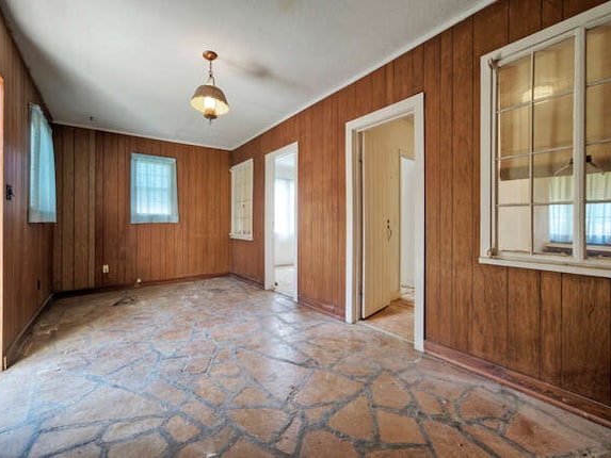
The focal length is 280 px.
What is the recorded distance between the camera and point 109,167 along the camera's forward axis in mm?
4672

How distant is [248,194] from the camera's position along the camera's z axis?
517cm

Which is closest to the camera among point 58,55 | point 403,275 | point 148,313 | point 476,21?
point 476,21

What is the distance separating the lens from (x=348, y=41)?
2353mm

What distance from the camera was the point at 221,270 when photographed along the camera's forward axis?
5723 mm

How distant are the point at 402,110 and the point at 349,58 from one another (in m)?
0.72

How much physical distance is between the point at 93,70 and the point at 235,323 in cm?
301

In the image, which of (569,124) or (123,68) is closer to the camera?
(569,124)

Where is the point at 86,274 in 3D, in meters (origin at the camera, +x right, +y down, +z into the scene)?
(-3.47, 0.72, 4.50)

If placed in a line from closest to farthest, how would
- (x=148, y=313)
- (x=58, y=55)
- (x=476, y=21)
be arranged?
(x=476, y=21) < (x=58, y=55) < (x=148, y=313)

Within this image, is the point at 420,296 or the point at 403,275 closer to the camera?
the point at 420,296

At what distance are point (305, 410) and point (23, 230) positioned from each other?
3.08m

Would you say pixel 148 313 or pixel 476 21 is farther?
pixel 148 313

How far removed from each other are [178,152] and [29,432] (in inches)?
182

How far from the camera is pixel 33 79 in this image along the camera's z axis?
3.08m

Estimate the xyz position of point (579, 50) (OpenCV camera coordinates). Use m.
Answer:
(1.61, -1.05, 1.57)

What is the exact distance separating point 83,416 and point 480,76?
3.35 metres

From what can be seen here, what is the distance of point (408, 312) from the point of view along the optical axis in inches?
133

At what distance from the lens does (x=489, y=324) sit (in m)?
1.93

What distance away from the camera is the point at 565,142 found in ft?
5.50

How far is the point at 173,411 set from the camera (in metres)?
1.64

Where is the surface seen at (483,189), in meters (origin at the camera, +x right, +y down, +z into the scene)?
(1.28, -0.29, 1.94)

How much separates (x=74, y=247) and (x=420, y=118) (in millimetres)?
5191
